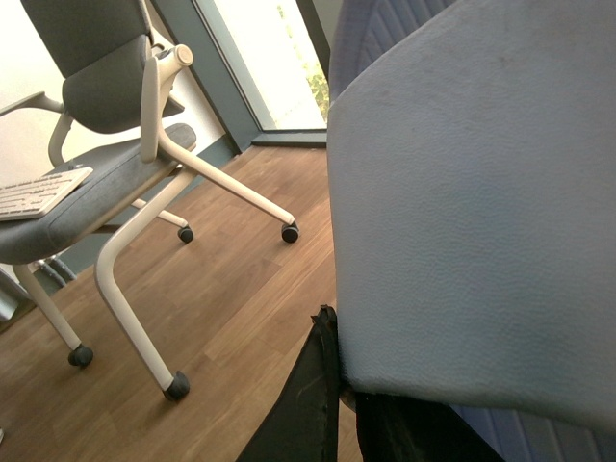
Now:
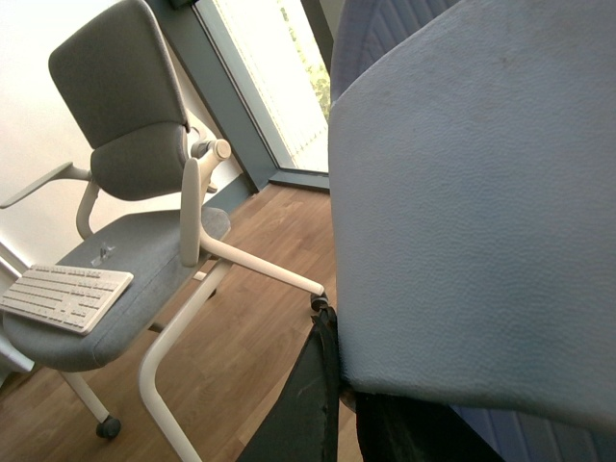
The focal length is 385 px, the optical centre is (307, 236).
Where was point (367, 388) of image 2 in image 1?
on the gripper
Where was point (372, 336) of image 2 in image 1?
on the gripper
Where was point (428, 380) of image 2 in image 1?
on the gripper
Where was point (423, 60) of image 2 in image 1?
on the gripper
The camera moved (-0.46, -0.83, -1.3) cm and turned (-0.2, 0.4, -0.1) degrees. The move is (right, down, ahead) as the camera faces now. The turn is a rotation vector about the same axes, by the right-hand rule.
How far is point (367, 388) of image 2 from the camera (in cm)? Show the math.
In image 1: it moves with the camera, so can't triangulate
Estimated depth: about 7.0 cm
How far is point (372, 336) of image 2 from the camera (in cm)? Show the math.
In image 1: it moves with the camera, so can't triangulate
Estimated depth: about 7.5 cm
